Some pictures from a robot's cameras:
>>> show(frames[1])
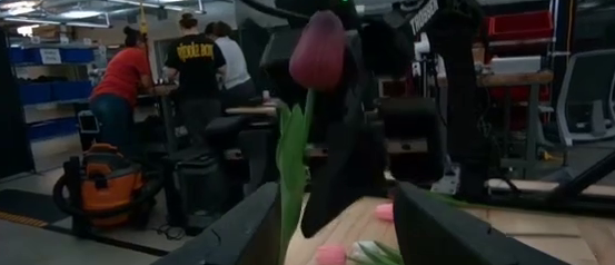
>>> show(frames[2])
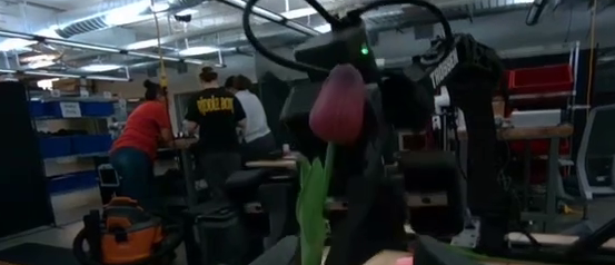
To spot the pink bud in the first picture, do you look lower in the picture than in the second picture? no
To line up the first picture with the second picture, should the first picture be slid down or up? down
